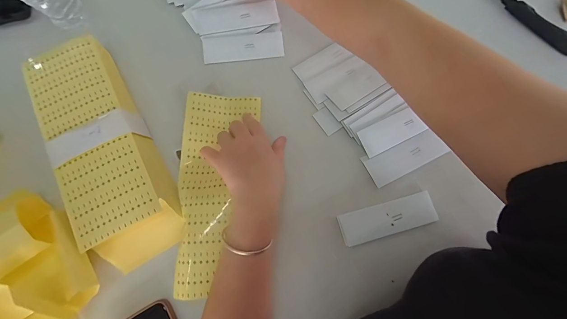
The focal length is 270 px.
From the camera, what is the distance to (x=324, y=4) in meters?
0.345

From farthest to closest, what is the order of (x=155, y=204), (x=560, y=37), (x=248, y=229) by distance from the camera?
1. (x=560, y=37)
2. (x=155, y=204)
3. (x=248, y=229)

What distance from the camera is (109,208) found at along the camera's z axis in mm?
356

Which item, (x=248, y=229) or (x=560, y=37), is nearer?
(x=248, y=229)

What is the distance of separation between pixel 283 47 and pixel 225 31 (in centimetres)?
10.4

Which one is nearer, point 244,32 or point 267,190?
point 267,190

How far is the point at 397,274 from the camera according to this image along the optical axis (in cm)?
37.1

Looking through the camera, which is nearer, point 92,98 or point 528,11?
point 92,98

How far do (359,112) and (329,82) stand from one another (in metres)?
0.072

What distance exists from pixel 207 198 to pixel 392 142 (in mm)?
276

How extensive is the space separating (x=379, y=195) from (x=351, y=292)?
0.465 feet

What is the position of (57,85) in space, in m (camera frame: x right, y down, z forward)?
(-0.338, -0.110, 0.403)

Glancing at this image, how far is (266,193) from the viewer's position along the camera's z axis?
34.2 cm

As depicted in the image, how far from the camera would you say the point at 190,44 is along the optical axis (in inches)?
19.04

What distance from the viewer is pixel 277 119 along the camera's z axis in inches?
17.09

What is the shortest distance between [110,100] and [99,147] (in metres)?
0.075

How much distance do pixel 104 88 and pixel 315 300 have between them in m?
0.432

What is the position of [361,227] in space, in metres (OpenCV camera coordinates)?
(0.111, 0.096, 0.384)

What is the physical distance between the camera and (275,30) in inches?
18.36

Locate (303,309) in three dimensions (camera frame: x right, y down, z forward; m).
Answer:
(0.027, 0.203, 0.367)

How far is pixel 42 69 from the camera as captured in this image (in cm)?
40.8

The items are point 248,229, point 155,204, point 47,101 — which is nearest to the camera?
point 248,229

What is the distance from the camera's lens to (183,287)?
35.1 cm
